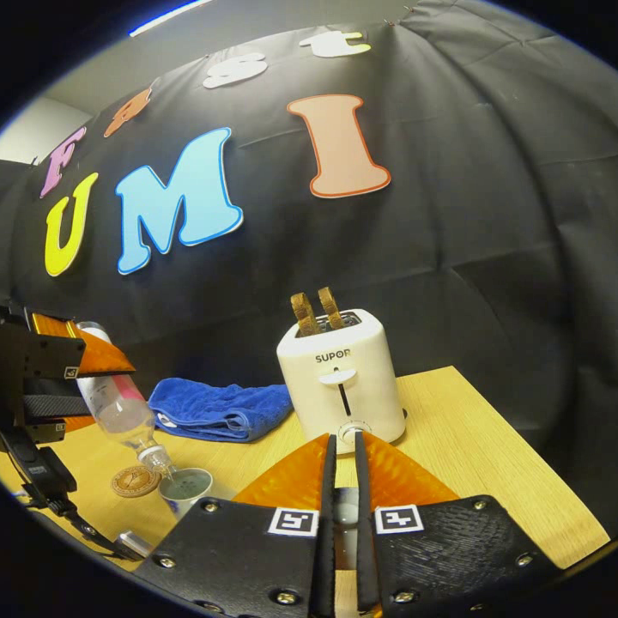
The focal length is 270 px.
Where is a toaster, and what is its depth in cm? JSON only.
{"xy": [335, 361], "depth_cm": 26.4}
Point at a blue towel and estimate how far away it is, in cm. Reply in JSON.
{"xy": [209, 413], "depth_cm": 41.4}
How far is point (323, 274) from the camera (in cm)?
50.2
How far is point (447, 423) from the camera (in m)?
0.31
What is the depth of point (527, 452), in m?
0.20
